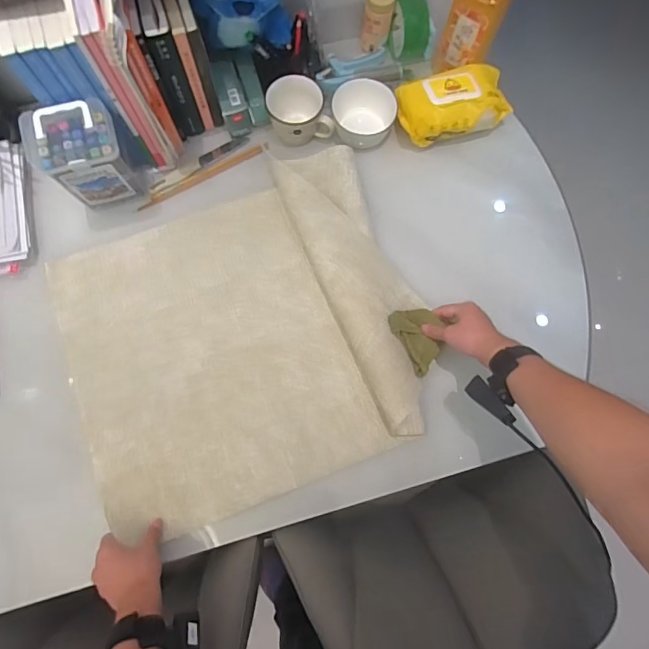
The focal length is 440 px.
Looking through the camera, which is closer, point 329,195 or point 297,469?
point 297,469

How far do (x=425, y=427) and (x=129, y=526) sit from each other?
0.471 metres

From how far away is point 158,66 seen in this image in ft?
2.179

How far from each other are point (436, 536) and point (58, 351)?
70.0 cm

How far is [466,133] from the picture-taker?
791mm

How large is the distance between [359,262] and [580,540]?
491 millimetres

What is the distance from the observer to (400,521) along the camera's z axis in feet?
2.670

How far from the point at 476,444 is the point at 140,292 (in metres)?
0.608

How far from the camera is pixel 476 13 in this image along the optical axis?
0.731m

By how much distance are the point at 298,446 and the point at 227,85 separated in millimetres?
628

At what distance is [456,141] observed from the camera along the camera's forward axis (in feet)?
2.659

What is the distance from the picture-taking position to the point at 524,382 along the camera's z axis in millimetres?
529

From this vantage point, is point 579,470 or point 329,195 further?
point 329,195

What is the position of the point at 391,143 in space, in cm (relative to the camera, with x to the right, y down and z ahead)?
(12.6, -34.2, 84.0)

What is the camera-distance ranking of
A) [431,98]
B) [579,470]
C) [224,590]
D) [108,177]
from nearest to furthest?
[579,470]
[224,590]
[108,177]
[431,98]

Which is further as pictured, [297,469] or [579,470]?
[297,469]

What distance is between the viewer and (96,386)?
2.340 feet

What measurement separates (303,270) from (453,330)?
27.5 centimetres

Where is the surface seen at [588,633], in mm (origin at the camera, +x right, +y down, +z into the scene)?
(308, 359, 516)

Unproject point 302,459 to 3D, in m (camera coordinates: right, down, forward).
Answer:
(-0.035, 0.212, 0.695)

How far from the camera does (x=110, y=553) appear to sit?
0.583 metres

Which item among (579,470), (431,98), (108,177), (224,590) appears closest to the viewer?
(579,470)

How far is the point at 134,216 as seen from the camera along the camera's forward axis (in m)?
0.786
